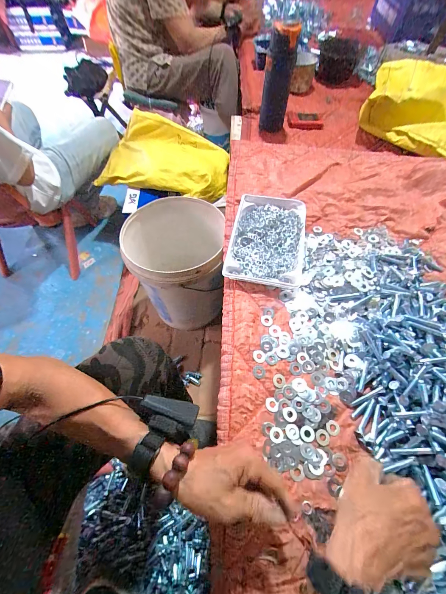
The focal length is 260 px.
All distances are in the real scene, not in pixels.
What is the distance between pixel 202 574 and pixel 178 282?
2.259ft

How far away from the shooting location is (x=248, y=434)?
0.392 metres

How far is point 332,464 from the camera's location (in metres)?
0.378

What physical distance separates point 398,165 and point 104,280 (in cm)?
101.6

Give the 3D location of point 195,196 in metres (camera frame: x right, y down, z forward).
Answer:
(-0.087, -0.318, 0.836)

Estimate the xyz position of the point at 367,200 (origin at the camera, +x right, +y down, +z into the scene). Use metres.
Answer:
(0.343, -0.230, 0.625)

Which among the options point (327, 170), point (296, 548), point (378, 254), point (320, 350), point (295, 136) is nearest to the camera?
point (296, 548)

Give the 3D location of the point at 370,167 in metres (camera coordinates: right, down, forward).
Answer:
(0.374, -0.329, 0.670)

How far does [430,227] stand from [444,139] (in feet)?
0.919

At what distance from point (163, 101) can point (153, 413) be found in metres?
1.105

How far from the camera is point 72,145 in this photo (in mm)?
825

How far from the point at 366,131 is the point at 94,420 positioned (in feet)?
2.979

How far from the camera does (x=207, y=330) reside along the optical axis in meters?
0.968

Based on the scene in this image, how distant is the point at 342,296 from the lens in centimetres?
48.8

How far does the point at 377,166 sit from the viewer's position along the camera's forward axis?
0.668 meters

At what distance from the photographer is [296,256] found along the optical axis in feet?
1.798

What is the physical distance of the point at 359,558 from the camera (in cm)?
24.4

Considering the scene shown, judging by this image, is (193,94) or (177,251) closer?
(177,251)

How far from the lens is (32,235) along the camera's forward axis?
1.093m

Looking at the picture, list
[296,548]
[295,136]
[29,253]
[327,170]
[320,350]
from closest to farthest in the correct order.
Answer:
1. [296,548]
2. [320,350]
3. [327,170]
4. [295,136]
5. [29,253]

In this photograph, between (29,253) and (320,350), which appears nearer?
(320,350)

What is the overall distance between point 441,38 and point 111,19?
3.652ft
